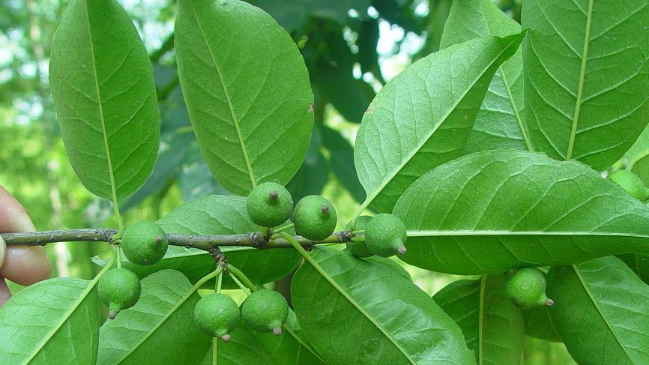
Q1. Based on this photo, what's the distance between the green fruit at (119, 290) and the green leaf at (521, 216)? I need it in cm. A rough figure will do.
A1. 12 centimeters

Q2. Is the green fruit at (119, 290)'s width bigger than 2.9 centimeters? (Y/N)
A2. N

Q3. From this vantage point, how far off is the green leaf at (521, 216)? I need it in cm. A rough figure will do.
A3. 26 centimeters

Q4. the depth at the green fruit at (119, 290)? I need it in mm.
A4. 267 millimeters

